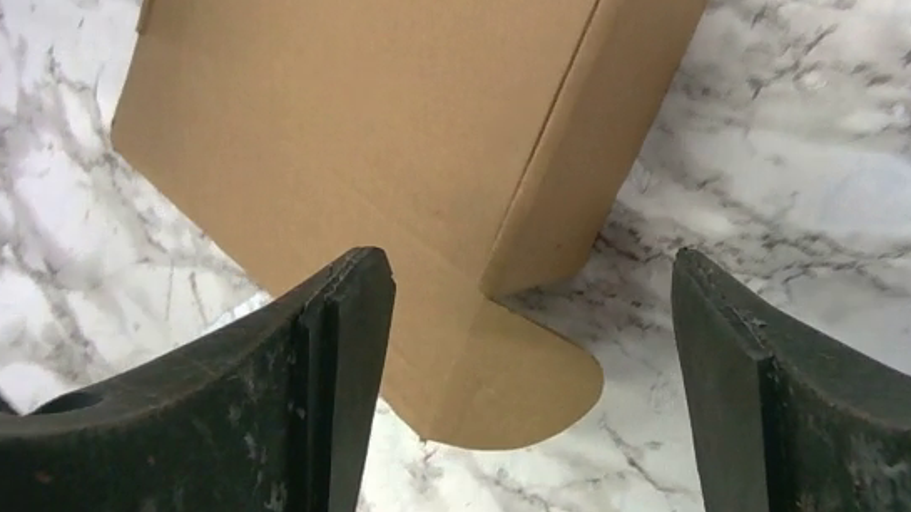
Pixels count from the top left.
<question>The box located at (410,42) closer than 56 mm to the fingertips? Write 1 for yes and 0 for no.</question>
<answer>0</answer>
